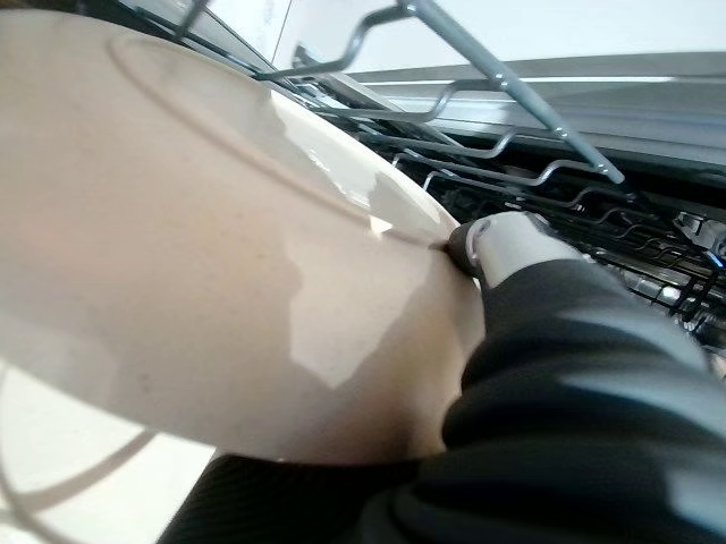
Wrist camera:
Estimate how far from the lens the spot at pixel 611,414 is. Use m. 0.044 metres
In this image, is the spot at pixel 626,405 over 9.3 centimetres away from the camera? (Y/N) N
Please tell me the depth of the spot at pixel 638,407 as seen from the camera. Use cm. 4.3 centimetres
